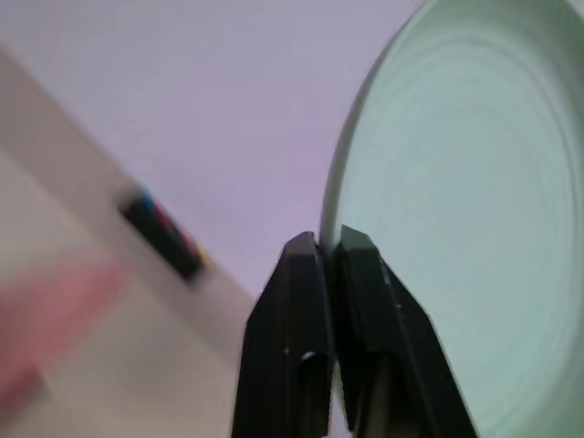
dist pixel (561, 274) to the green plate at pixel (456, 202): 2.9in.
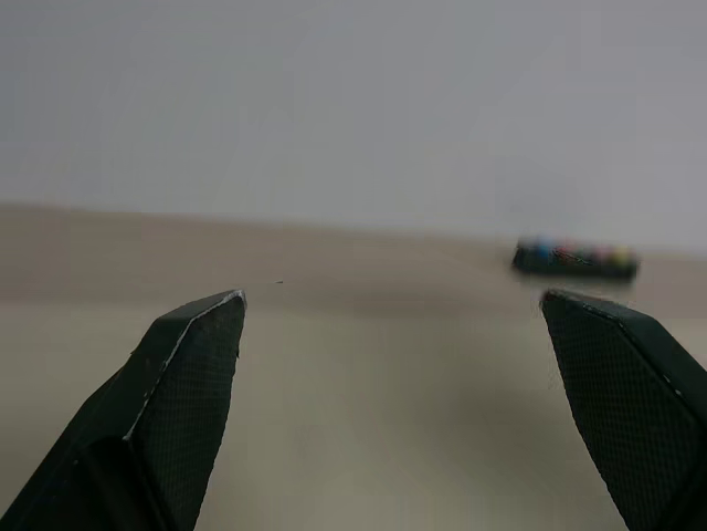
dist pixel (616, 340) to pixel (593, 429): 0.8in.
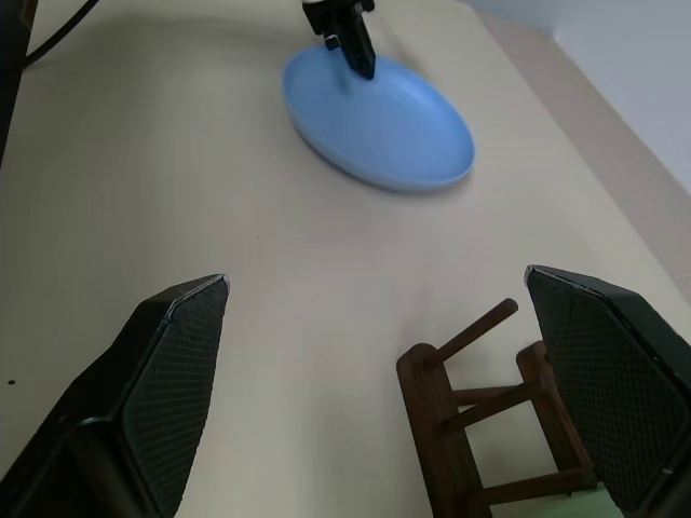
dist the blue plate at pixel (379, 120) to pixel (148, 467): 14.8in.
